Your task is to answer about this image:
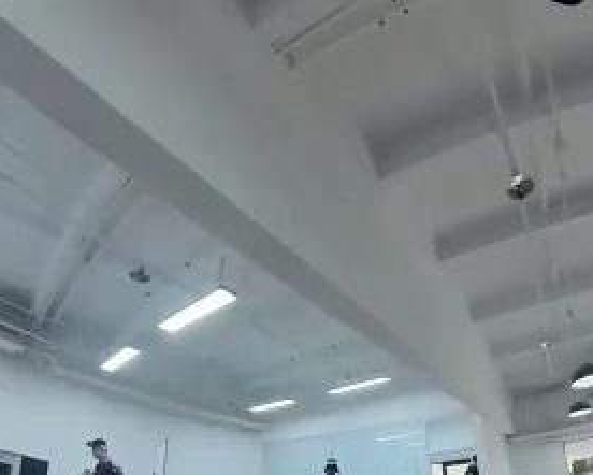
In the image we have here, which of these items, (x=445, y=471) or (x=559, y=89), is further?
(x=445, y=471)

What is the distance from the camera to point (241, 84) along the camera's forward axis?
175.0 centimetres

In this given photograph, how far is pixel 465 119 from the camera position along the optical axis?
2492 millimetres

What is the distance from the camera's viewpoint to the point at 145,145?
1223 millimetres

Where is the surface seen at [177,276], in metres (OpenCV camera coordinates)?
(-1.480, 0.425, 4.173)

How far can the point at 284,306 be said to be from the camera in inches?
173.77

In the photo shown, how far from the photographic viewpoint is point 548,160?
8.388 ft

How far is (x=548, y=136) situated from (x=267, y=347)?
4834 mm

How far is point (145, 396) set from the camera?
5.447 metres

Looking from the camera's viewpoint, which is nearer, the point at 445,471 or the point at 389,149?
the point at 389,149

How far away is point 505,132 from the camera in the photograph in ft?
6.180

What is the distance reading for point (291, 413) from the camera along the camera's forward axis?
575.3cm

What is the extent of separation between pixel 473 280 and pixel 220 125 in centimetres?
377.3

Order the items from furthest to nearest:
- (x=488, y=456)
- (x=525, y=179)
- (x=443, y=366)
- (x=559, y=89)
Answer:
(x=488, y=456) → (x=443, y=366) → (x=559, y=89) → (x=525, y=179)

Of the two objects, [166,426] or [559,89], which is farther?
[166,426]

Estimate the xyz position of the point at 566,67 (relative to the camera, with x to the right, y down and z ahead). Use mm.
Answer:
(1871, -1491, 1952)

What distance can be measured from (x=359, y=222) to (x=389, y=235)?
51.5cm

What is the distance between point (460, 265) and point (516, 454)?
372.1 cm

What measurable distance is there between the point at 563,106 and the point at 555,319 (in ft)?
12.048

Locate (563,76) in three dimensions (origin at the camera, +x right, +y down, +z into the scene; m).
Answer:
(1.896, -1.442, 2.001)

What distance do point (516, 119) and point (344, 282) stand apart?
1910mm

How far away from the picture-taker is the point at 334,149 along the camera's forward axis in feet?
7.760

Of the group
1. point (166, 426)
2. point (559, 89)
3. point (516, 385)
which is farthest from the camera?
point (166, 426)
